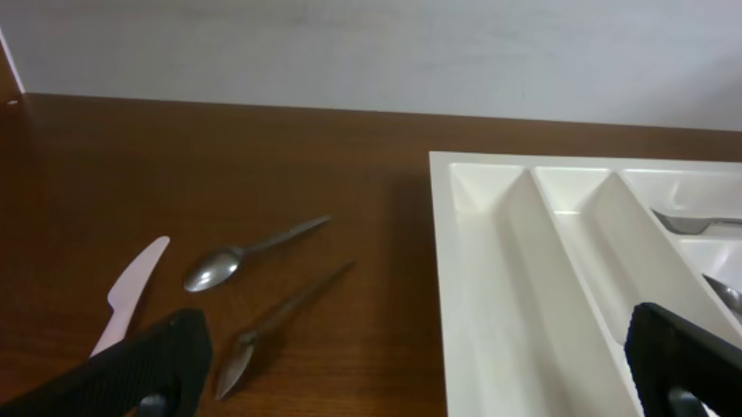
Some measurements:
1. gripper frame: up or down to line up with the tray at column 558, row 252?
down
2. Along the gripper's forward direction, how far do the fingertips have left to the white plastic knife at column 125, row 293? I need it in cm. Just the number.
17.2
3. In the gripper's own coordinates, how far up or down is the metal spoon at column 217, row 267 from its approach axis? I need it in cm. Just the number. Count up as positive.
-13.4
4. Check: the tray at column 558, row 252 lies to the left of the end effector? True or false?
False.
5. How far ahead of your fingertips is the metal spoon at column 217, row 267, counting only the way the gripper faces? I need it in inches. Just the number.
7.5
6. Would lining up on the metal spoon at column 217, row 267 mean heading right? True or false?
False.
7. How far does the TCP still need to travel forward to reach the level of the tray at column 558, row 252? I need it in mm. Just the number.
197
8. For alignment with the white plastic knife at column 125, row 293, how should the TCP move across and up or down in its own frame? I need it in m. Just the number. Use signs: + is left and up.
[0.212, -0.144]
